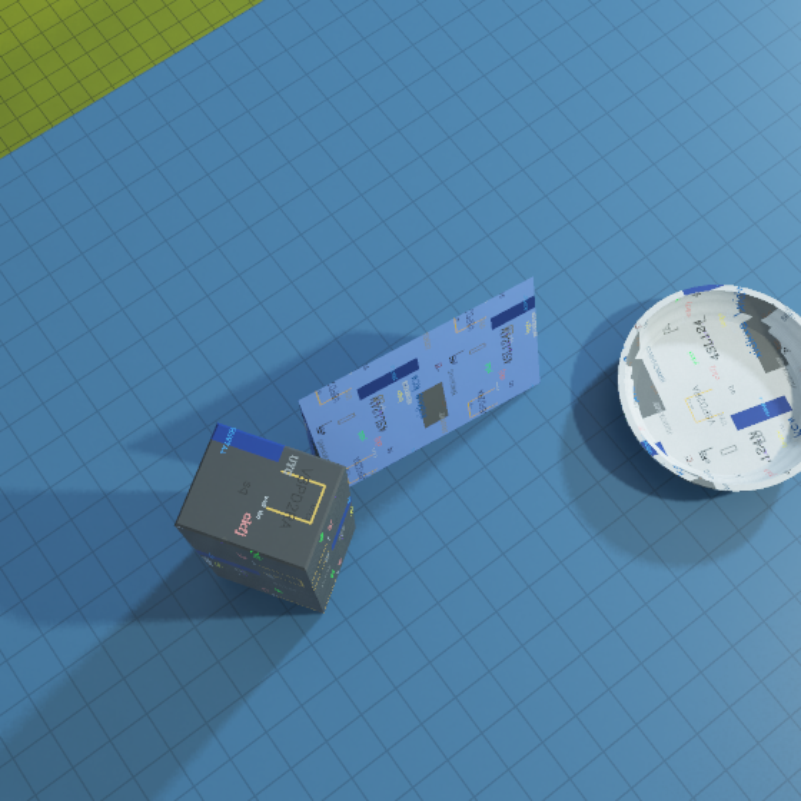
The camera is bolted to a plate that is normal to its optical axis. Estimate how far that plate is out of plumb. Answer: About 71 deg.
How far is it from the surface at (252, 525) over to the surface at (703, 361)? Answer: About 20.6 cm.
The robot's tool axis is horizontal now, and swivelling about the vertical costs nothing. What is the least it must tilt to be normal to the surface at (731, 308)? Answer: About 35 deg.
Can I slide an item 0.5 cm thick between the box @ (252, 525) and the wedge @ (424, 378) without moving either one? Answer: Yes.
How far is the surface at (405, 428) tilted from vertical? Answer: About 17 deg.
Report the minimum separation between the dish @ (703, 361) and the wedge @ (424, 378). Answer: About 3.1 cm.
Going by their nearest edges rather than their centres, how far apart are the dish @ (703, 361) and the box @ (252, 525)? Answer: About 11.0 cm.
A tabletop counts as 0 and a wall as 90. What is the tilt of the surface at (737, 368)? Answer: About 0 deg.
